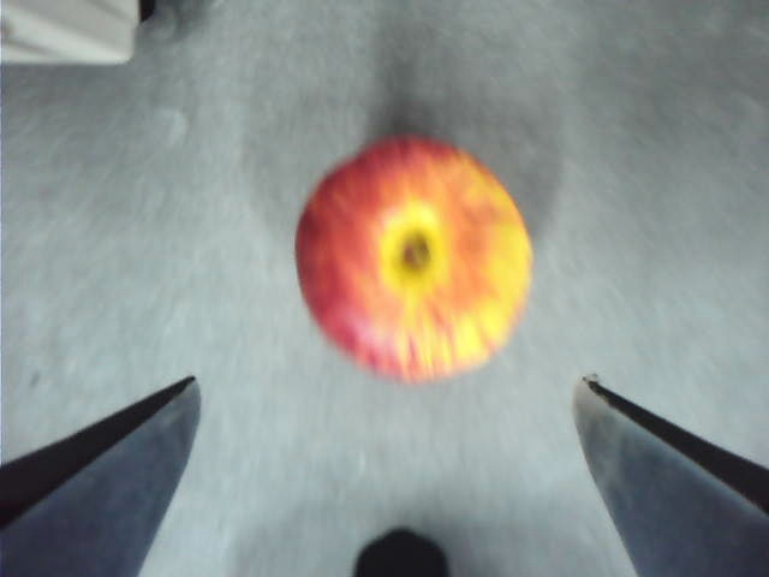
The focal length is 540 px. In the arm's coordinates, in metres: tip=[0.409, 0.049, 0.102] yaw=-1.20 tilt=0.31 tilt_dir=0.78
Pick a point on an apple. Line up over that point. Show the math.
Apple: pixel (415, 255)
Going straight down, the gripper lands at: (404, 366)
Gap right in the image ≈ 0.003 m
Gap up in the image ≈ 0.032 m
Image right, in the arm's axes = (cos(yaw), sin(yaw)) = (cos(-1.20), sin(-1.20)) = (0.362, -0.932)
Image up, in the arm's axes = (-sin(yaw), cos(yaw)) = (0.932, 0.362)
Move = gap right × image right + gap up × image up = 0.003 × (0.362, -0.932) + 0.032 × (0.932, 0.362) = (0.031, 0.009) m
New position = tip + move = (0.409, 0.049) + (0.031, 0.009) = (0.440, 0.058) m
Length of the move = √(0.031² + 0.009²) = 0.032 m
Lined up to begin with (within 0.02 m)? 0.032 ≥ 0.02, so no
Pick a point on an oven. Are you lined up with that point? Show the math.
Oven: pixel (66, 29)
Going straight down, the gripper lands at: (404, 366)
Gap right in the image ≈ -0.104 m
Gap up in the image ≈ 0.099 m
Image right, in the arm's axes = (cos(yaw), sin(yaw)) = (cos(-1.20), sin(-1.20)) = (0.362, -0.932)
Image up, in the arm's axes = (-sin(yaw), cos(yaw)) = (0.932, 0.362)
Move = gap right × image right + gap up × image up = -0.104 × (0.362, -0.932) + 0.099 × (0.932, 0.362) = (0.055, 0.133) m
New position = tip + move = (0.409, 0.049) + (0.055, 0.133) = (0.464, 0.182) m
Length of the move = √(0.055² + 0.133²) = 0.144 m
Lined up (within 0.02 m)? 0.144 ≥ 0.02, so no
